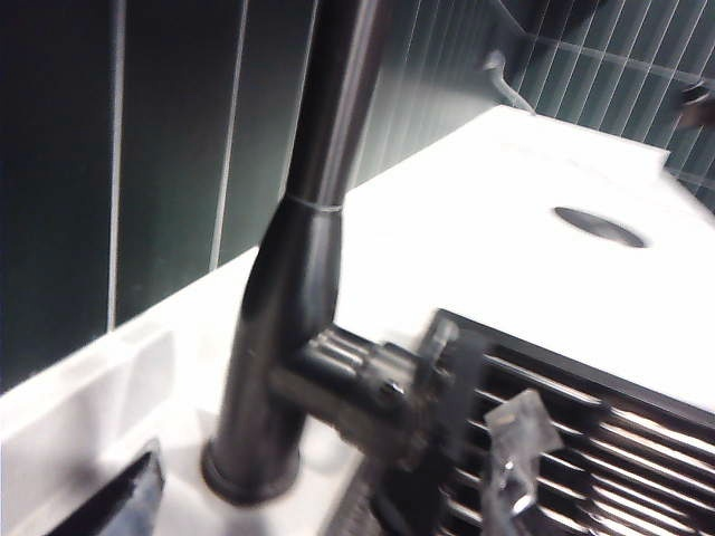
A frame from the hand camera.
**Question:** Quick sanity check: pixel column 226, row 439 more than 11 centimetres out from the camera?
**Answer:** Yes.

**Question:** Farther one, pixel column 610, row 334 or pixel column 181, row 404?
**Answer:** Pixel column 610, row 334.

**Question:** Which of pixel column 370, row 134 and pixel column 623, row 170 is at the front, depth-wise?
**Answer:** Pixel column 370, row 134.

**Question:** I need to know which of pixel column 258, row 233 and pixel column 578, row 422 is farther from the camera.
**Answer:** Pixel column 578, row 422.

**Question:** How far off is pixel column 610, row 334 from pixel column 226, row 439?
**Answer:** Roughly 40.6 centimetres.

